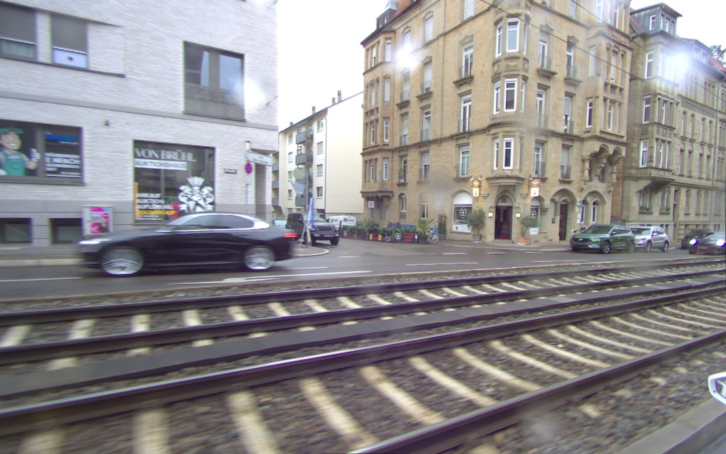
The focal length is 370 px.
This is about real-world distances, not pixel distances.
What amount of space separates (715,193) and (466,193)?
35757mm

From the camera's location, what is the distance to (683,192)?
37.9 meters

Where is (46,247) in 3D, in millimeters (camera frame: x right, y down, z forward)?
(-9605, 518, 11194)

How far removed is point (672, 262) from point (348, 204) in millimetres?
36374

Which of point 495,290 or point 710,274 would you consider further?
point 710,274

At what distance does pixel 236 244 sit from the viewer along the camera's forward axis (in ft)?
30.7

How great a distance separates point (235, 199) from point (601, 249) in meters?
19.5

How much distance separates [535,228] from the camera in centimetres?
2592

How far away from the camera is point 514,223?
2441cm

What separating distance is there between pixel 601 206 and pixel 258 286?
3081 cm

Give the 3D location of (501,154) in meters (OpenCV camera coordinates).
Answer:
(8.51, -4.57, 23.41)

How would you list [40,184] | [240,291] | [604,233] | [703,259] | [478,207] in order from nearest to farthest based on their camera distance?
[240,291]
[40,184]
[703,259]
[604,233]
[478,207]

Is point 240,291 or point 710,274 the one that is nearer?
point 240,291

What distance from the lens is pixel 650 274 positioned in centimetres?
1068

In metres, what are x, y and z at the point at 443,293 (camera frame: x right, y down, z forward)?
(1.62, 1.28, 7.77)

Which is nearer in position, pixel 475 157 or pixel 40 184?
pixel 40 184

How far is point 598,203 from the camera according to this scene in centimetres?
2970

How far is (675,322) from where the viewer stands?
6.13 metres

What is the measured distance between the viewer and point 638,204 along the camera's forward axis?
32.4 metres

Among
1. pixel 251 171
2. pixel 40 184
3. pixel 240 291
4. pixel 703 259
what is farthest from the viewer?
pixel 703 259

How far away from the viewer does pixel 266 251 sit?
31.5 ft

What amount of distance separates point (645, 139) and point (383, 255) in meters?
29.5

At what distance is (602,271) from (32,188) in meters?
18.2
